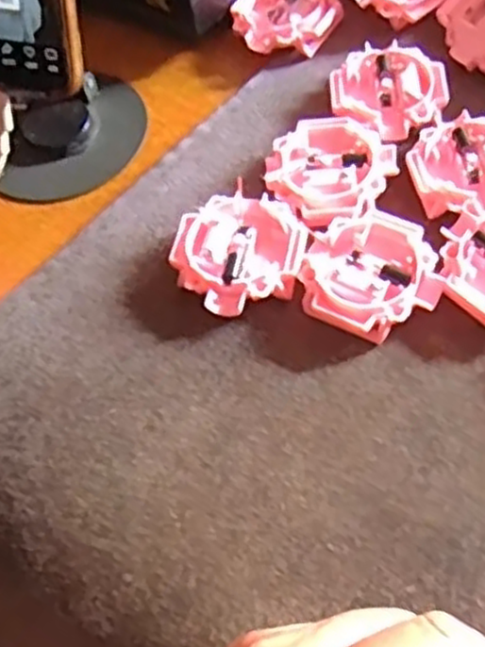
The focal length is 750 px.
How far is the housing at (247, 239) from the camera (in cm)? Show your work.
Edges: (178, 223), (294, 287)
Actual span ≈ 5.4 cm
Span in the image = √((294 − 178)² + (287 − 223)²) = 132 px
Distance = focal length × actual span / span in the image = 750 × 5.4 / 132 = 30.7 cm
